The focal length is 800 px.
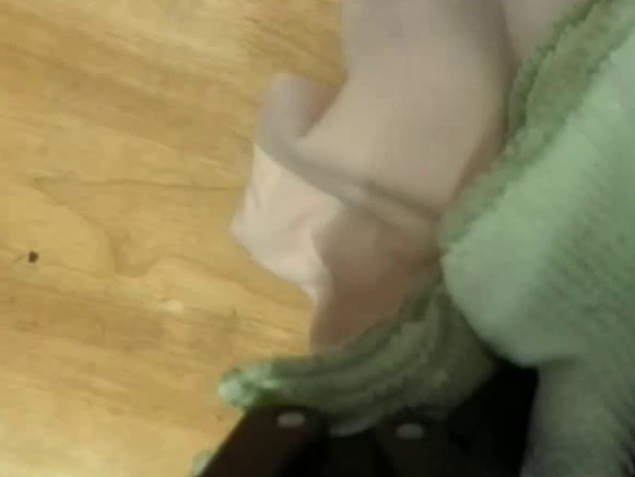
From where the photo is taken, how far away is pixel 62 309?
422mm

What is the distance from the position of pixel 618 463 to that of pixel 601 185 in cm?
4.8

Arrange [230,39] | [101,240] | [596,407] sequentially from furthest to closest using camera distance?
[101,240], [230,39], [596,407]

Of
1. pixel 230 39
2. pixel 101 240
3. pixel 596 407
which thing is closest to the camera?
pixel 596 407

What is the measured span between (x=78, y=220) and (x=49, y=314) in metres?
0.06

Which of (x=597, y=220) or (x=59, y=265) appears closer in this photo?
(x=597, y=220)

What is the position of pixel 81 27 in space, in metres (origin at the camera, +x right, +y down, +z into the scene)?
(-0.099, -0.089, 0.360)

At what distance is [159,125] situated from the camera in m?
0.37

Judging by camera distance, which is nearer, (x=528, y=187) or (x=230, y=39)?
(x=528, y=187)

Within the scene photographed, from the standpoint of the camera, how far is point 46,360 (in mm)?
435

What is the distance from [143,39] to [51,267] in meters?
0.13

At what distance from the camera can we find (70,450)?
45.8 cm

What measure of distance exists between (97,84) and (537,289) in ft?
0.92

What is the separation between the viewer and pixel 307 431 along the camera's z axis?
0.399ft

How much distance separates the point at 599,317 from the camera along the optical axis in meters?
0.13

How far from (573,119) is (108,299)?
32.3 cm

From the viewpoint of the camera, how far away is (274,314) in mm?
406

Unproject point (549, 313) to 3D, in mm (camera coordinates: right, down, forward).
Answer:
(40, 13, 135)

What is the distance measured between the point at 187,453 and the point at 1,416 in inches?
3.93

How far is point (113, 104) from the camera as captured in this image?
1.222ft

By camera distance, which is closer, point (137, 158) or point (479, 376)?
point (479, 376)

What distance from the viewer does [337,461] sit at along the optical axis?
0.12 meters

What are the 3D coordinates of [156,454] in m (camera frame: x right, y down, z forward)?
(-0.088, 0.120, 0.455)
